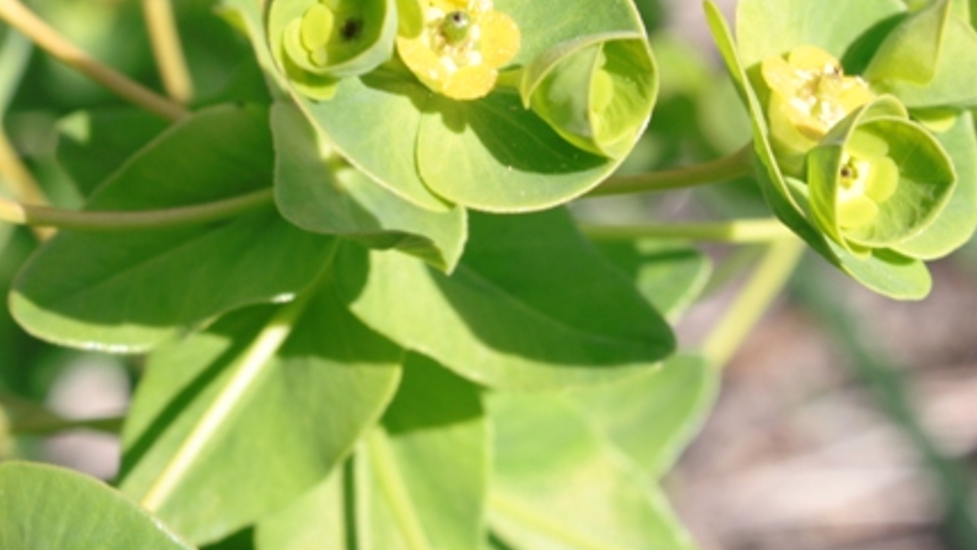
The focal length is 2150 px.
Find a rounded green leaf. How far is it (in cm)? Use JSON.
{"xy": [171, 255], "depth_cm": 17.5}
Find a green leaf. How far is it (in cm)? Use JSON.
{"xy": [512, 305], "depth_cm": 17.6}
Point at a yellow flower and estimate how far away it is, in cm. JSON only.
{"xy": [460, 39], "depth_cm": 16.1}
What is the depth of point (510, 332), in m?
0.175
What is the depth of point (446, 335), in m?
0.174
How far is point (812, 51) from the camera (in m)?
0.167
